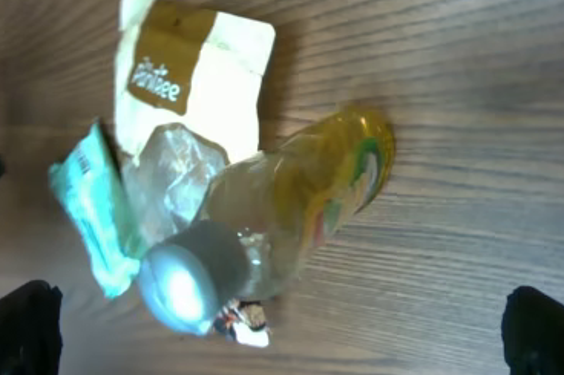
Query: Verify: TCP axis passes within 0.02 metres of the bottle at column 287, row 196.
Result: No
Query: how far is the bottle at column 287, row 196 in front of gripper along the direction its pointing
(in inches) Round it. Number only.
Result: 4
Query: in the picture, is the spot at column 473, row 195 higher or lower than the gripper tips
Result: Higher
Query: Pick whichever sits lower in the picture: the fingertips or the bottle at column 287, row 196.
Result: The fingertips
